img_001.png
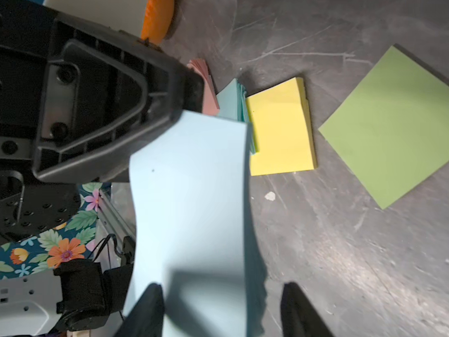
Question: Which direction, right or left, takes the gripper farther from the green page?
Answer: Left

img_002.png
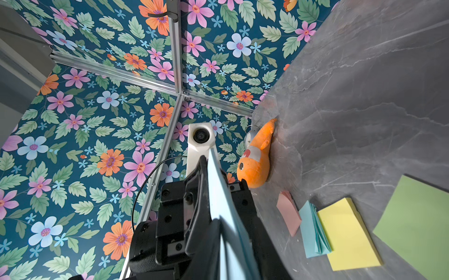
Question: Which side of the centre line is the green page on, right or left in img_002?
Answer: Right

